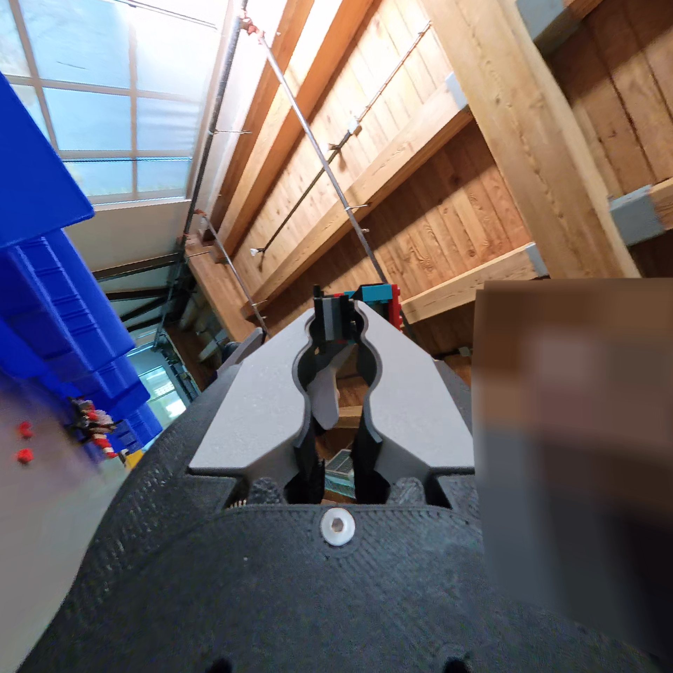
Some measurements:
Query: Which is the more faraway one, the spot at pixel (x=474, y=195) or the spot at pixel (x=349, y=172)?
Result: the spot at pixel (x=349, y=172)
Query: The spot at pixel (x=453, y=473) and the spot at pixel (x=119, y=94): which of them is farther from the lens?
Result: the spot at pixel (x=119, y=94)
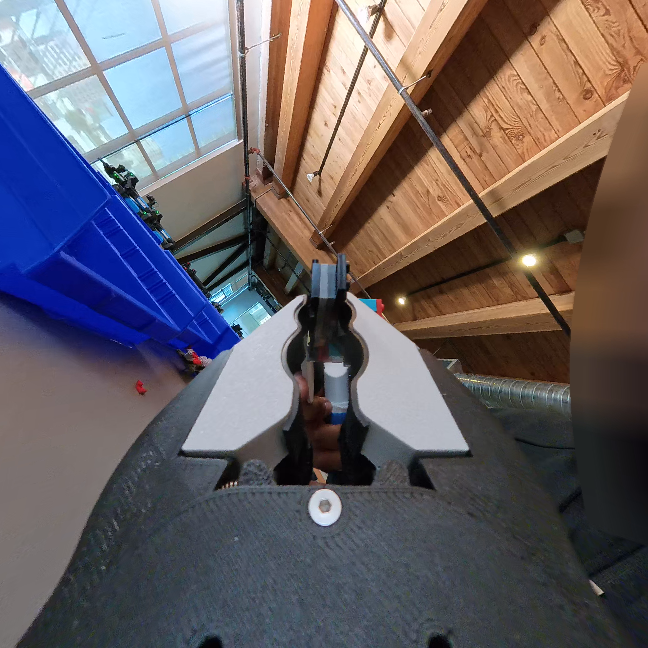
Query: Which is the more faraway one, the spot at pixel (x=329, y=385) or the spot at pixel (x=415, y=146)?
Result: the spot at pixel (x=415, y=146)
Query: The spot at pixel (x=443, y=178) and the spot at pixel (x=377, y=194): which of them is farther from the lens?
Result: the spot at pixel (x=377, y=194)
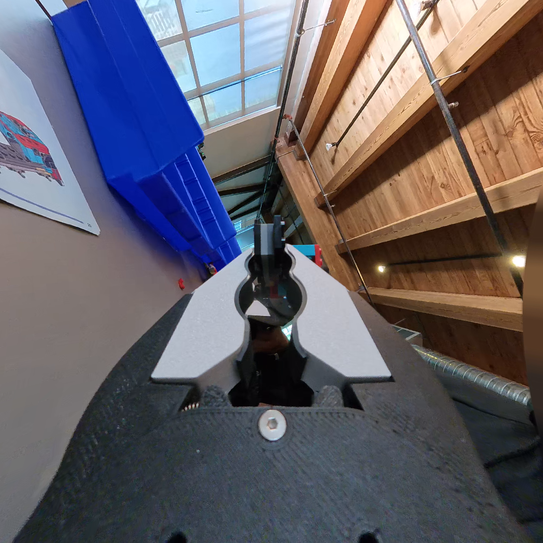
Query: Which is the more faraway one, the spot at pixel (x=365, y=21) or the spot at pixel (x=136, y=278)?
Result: the spot at pixel (x=365, y=21)
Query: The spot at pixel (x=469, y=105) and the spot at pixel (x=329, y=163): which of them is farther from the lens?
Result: the spot at pixel (x=329, y=163)
